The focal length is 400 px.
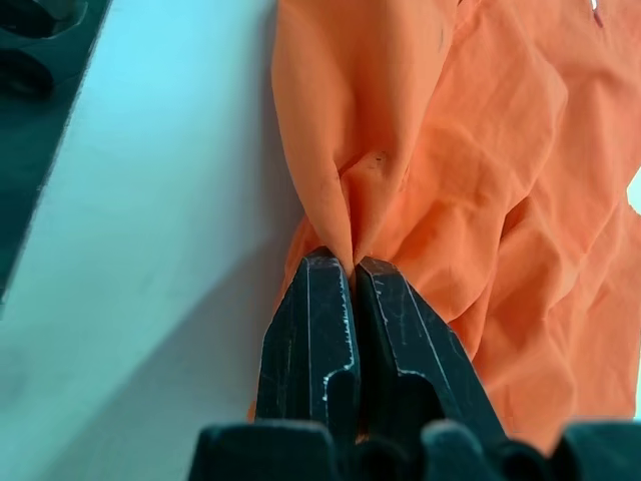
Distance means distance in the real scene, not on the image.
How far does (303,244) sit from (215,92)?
5.5 cm

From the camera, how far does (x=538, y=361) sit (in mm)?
127

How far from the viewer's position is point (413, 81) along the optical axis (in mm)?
96

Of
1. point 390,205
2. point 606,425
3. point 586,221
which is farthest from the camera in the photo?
point 586,221

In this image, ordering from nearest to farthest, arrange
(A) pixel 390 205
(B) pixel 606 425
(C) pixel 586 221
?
(B) pixel 606 425 → (A) pixel 390 205 → (C) pixel 586 221

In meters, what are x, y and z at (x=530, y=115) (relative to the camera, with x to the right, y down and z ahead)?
(0.077, -0.044, 0.140)

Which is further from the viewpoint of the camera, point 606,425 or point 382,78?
point 382,78

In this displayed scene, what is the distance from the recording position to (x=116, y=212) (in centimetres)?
10.1

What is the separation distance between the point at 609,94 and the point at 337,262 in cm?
20.1

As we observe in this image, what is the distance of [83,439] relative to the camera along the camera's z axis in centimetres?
9.9

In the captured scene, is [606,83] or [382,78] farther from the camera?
[606,83]

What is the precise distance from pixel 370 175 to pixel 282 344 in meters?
0.046

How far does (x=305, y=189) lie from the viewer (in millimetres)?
92

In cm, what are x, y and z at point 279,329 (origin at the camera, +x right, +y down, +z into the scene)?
(-0.6, 1.5, 6.7)

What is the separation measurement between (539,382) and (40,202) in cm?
15.3

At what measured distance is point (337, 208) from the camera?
8.8cm

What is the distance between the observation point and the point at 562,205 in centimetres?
17.4

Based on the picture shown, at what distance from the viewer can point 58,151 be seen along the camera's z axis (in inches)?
3.71

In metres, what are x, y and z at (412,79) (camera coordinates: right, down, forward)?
(0.024, -0.039, 0.095)

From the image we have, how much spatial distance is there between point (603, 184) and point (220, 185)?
0.600ft

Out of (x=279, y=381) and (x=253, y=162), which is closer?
(x=279, y=381)

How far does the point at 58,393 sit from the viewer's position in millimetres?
95

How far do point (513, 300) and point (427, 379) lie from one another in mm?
91
